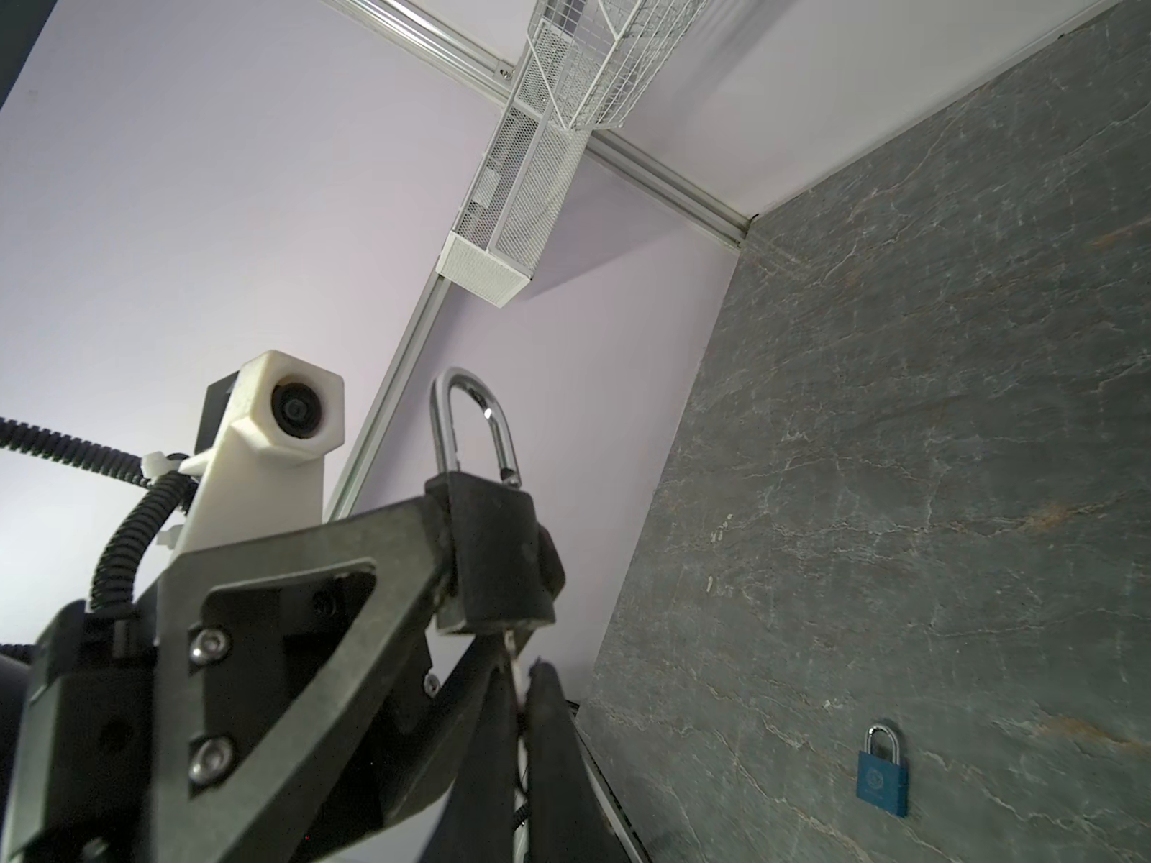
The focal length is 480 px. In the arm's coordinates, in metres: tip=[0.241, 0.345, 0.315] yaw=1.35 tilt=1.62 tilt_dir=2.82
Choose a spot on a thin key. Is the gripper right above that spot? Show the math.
Thin key: pixel (512, 656)
Going straight down, the gripper lands at: (512, 692)
Error right in the picture ~ 0.004 m
Error up in the picture ~ 0.004 m
Picture right, in the arm's axes = (cos(yaw), sin(yaw)) = (cos(1.35), sin(1.35)) = (0.219, 0.976)
Picture up, in the arm's axes = (-sin(yaw), cos(yaw)) = (-0.976, 0.219)
Move = error right * picture right + error up * picture up = 0.004 * (0.219, 0.976) + 0.004 * (-0.976, 0.219) = (-0.003, 0.005) m
Target = tip + move = (0.241, 0.345) + (-0.003, 0.005) = (0.238, 0.350) m
Length of the move = sqrt((-0.003)**2 + 0.005**2) = 0.006 m
Lined up (within 0.02 m)? 0.006 < 0.02, so yes
